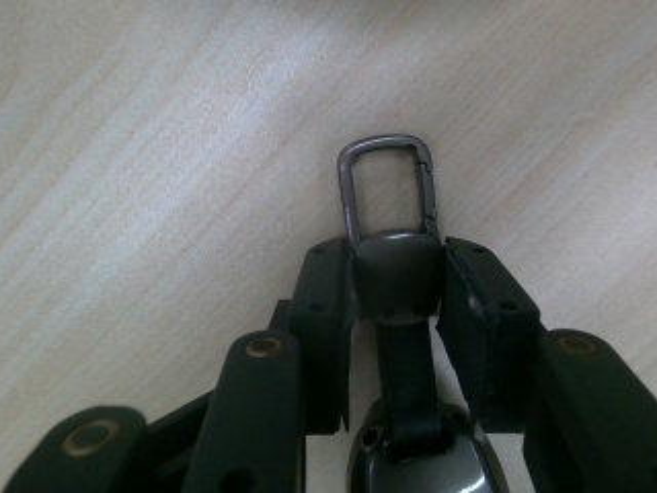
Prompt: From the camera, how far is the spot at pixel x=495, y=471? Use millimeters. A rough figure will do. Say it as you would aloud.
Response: eighty-five millimetres

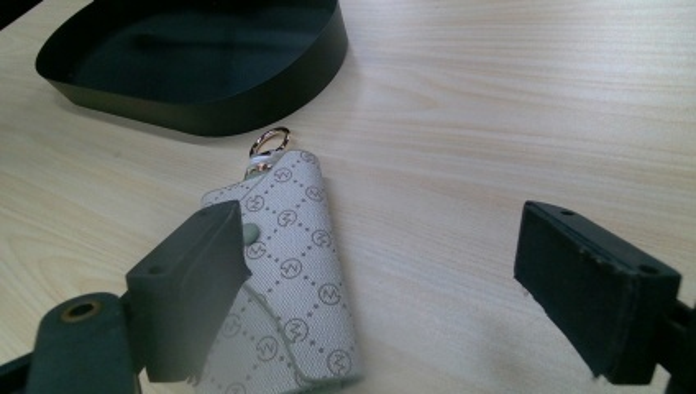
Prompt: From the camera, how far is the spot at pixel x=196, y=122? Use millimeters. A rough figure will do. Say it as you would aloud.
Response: two hundred twenty-eight millimetres

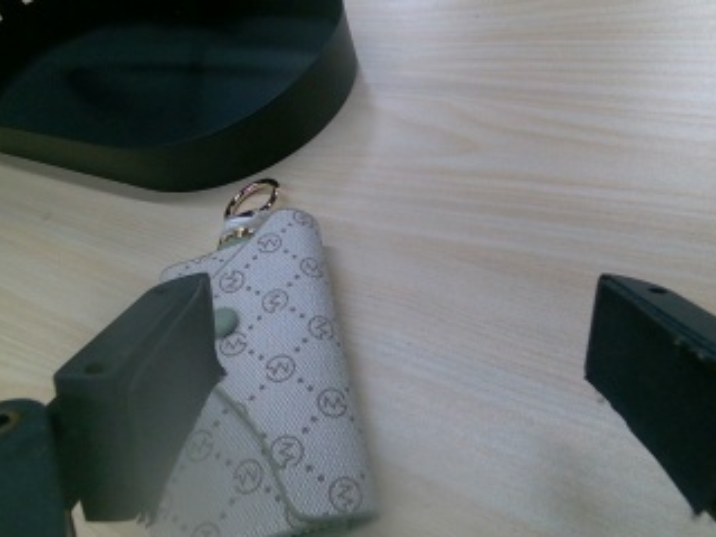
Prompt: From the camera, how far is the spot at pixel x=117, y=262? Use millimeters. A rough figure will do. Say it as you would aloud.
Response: two hundred twenty-one millimetres

